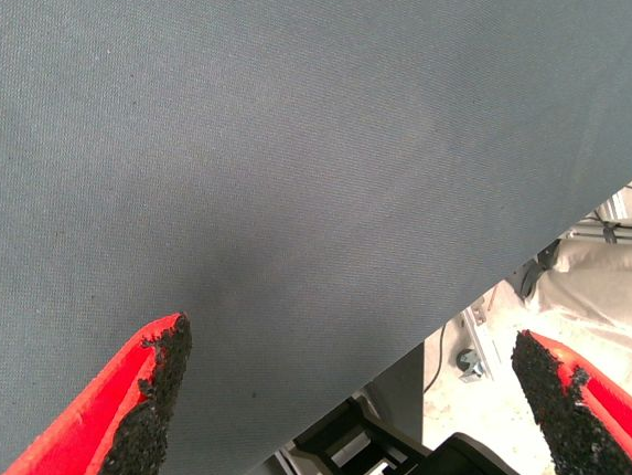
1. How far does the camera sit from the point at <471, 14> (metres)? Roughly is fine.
About 0.20 metres.
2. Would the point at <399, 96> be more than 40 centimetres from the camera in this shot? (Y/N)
N.
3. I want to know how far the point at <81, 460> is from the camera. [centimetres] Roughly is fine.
About 6 centimetres.
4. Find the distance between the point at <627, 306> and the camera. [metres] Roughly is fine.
About 0.99 metres.
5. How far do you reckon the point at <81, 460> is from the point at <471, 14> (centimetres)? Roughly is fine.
About 22 centimetres.
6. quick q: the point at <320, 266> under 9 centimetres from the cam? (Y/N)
N.
